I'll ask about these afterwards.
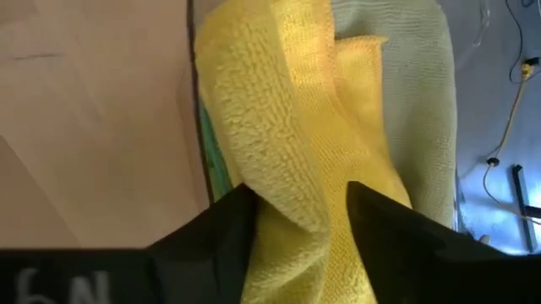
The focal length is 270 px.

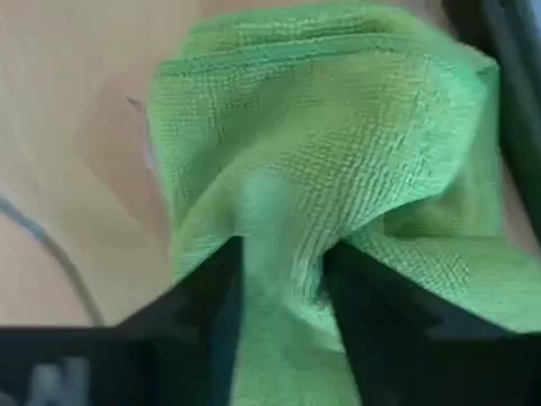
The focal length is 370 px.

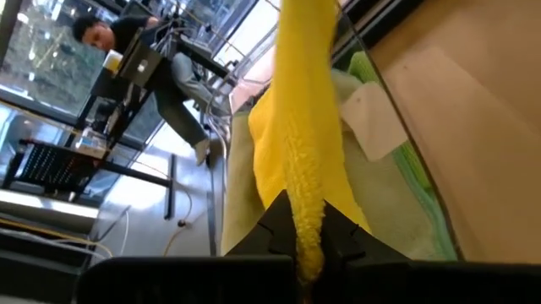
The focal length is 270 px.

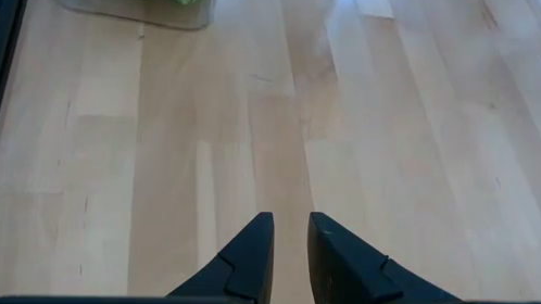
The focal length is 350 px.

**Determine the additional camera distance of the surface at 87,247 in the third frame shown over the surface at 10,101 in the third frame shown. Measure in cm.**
73.5cm.

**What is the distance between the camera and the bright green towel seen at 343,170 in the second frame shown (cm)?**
9.6cm.

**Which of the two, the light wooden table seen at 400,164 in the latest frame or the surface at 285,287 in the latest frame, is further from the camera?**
The light wooden table seen at 400,164 in the latest frame.

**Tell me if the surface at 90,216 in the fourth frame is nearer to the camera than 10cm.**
Nope.

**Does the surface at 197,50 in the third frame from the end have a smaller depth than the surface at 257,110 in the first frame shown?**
Nope.

